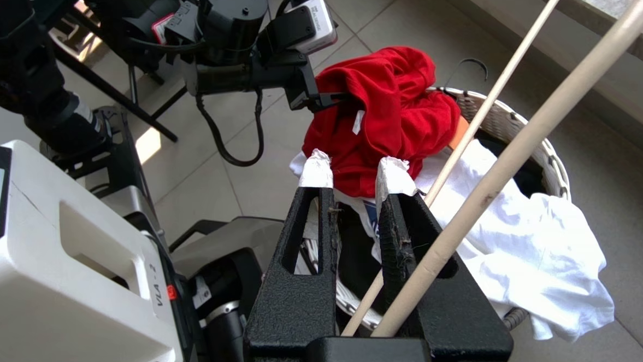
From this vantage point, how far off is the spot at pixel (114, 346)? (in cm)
39.9 cm
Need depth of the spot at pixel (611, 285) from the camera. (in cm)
62.3 cm
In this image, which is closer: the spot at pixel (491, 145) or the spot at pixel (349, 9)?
the spot at pixel (491, 145)
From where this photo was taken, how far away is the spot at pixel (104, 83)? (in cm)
115.2 cm
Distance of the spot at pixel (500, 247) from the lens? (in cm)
39.5 cm
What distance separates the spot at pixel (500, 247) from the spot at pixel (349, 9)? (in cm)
101.8 cm
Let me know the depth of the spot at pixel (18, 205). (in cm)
32.7 cm
